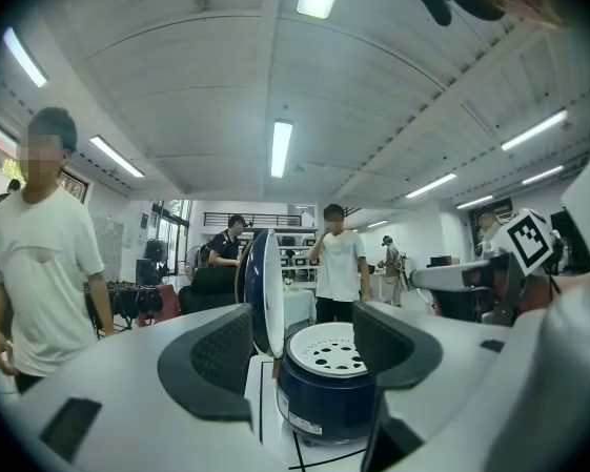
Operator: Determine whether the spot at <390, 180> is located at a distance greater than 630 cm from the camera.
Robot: no
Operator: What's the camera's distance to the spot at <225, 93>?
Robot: 124.3 cm
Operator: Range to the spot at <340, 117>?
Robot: 161.7 cm
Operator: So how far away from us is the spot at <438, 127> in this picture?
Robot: 143.6 cm
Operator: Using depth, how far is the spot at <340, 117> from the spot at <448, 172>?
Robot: 292.9 cm
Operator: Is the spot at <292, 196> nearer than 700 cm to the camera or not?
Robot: yes
